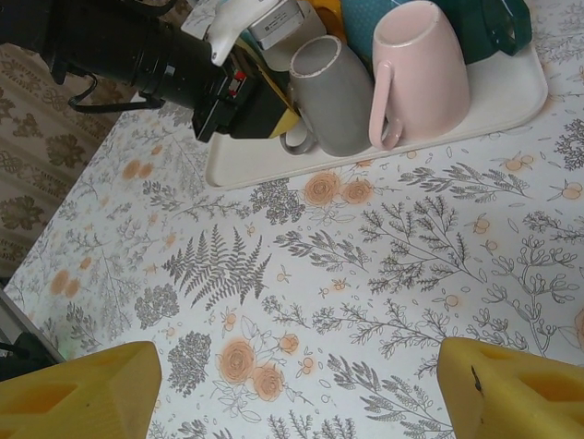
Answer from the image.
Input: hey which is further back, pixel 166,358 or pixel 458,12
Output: pixel 166,358
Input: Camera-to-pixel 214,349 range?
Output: about 36.3 centimeters
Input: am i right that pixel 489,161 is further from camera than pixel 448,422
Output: yes
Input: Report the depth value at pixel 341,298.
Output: about 32.4 centimeters
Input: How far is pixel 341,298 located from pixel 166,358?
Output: about 20.5 centimeters
